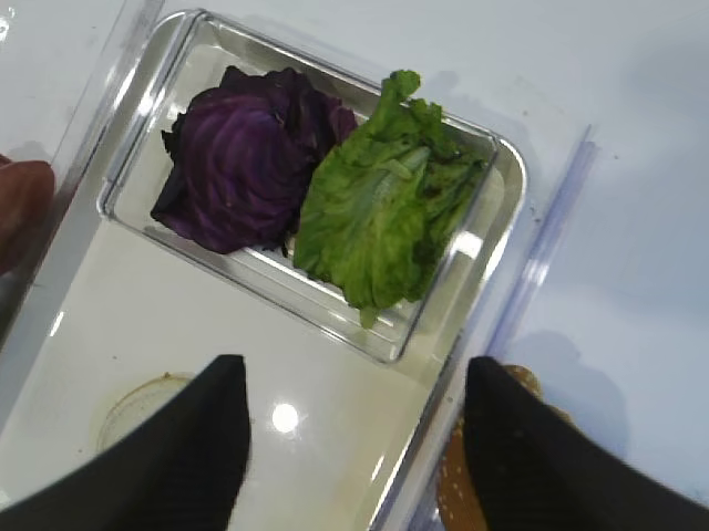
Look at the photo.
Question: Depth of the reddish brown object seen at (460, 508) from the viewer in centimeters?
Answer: 24.5 cm

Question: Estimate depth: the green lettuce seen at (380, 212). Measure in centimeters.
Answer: 30.6 cm

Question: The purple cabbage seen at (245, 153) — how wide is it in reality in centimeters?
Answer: 9.3 cm

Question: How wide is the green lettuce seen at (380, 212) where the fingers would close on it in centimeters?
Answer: 8.0 cm

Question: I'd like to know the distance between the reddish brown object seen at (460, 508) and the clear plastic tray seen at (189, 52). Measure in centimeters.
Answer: 31.8 cm

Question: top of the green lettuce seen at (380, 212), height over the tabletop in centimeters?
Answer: 6.1 cm

